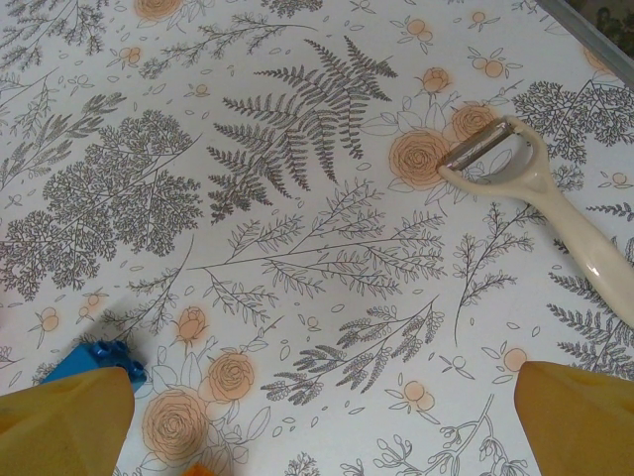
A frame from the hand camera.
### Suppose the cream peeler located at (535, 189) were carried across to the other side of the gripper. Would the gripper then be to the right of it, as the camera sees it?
yes

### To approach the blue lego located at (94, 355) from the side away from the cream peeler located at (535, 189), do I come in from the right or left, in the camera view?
left

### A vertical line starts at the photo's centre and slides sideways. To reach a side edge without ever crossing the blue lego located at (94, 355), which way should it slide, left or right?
right

